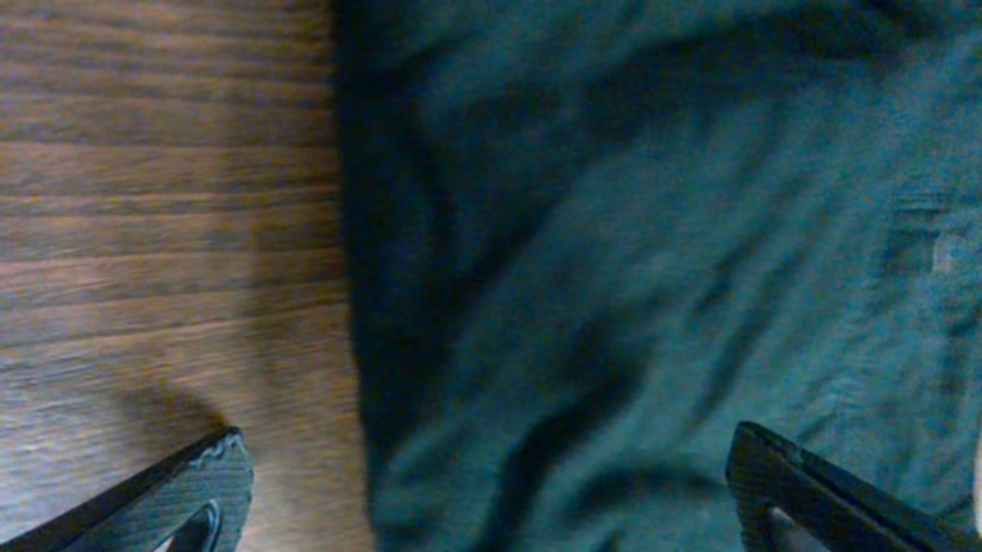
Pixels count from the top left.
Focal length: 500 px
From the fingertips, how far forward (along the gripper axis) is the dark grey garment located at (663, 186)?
About 68 millimeters

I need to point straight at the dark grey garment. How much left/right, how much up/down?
49 millimeters right / 33 millimeters up

